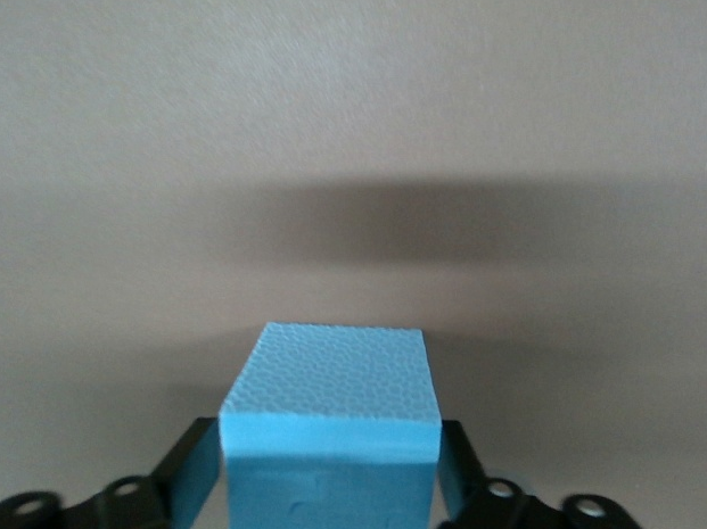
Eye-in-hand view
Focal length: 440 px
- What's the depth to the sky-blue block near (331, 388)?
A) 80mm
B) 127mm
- B
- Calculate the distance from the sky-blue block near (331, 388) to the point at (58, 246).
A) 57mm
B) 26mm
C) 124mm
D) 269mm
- C
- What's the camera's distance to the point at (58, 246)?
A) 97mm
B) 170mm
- B
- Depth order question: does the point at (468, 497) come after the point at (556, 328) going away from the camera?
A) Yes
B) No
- B
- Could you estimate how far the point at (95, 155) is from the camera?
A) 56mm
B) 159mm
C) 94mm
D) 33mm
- B
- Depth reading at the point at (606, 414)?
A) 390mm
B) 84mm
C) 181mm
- C
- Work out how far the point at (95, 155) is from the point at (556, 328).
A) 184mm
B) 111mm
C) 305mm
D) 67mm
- A
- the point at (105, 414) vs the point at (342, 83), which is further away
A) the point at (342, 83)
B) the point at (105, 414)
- B
